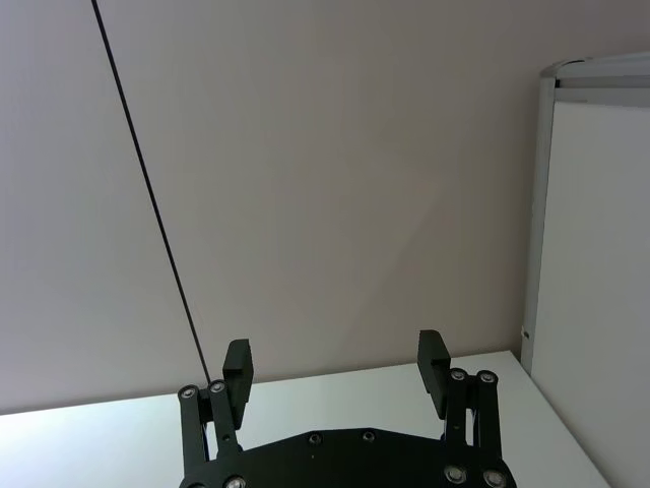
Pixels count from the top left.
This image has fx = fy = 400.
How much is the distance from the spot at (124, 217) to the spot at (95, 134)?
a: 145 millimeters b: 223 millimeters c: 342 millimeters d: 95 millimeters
d: 95 millimeters
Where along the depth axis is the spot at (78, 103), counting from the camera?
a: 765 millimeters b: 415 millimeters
b: 415 millimeters
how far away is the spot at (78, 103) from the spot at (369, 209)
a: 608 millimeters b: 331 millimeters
b: 331 millimeters
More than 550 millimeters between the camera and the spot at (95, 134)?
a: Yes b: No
b: No
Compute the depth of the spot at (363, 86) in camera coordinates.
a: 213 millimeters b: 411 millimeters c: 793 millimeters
b: 411 millimeters
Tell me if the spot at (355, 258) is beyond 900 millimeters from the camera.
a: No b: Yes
a: No
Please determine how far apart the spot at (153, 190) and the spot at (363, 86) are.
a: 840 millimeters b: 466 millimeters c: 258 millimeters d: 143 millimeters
c: 258 millimeters
